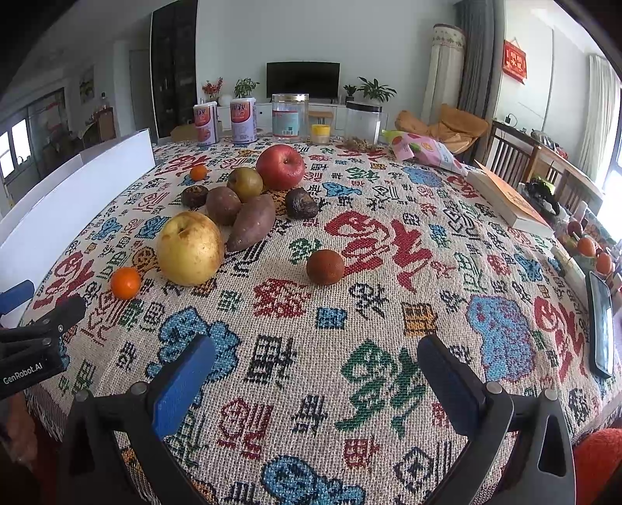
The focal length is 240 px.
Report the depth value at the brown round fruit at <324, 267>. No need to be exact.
8 inches
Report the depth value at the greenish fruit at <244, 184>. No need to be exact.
11 inches
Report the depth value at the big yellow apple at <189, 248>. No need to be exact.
7 inches
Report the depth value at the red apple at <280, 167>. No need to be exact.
11 inches
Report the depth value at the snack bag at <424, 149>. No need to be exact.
18 inches
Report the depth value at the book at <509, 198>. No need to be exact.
13 inches
